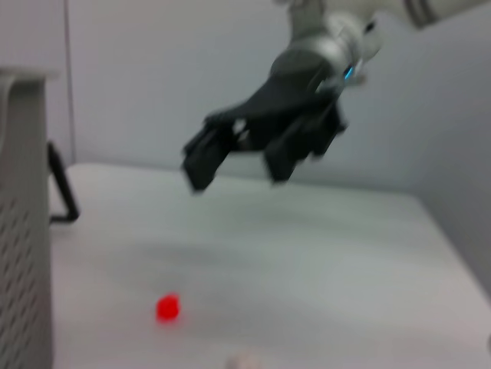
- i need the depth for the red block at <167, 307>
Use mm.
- 371 millimeters
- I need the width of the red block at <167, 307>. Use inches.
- 0.7 inches
